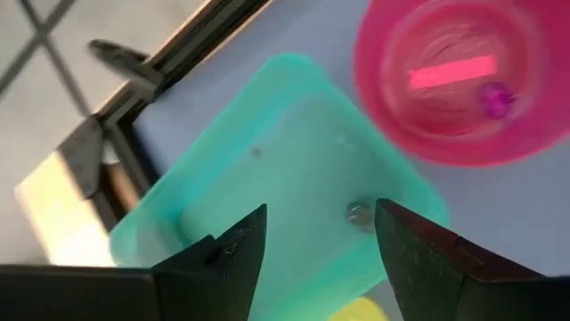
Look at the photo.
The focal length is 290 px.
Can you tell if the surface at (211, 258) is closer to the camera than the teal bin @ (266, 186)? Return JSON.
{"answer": true}
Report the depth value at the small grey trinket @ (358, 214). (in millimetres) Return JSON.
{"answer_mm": 213}
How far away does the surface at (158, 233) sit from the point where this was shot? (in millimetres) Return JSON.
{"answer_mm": 233}
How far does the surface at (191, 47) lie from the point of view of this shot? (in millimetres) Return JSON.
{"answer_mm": 238}
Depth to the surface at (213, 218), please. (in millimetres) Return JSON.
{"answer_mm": 251}
